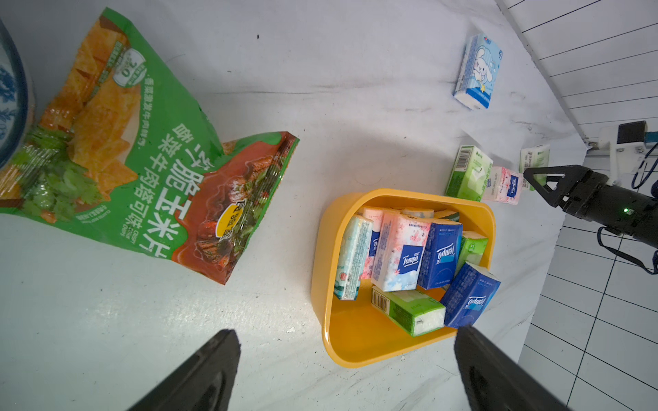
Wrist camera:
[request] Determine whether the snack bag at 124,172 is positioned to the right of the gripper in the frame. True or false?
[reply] false
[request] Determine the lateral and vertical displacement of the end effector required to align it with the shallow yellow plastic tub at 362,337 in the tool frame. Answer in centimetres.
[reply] Right: 2.3 cm, then down: 14.5 cm.
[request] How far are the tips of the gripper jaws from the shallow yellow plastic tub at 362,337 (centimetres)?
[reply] About 17.9 cm.
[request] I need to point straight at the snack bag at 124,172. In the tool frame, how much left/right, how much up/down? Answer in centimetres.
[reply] Left: 12.1 cm, then up: 4.6 cm.
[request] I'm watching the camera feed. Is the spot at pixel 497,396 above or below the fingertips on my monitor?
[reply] Below.
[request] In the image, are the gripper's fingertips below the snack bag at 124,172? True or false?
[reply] True.
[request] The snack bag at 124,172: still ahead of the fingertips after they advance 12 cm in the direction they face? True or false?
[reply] false
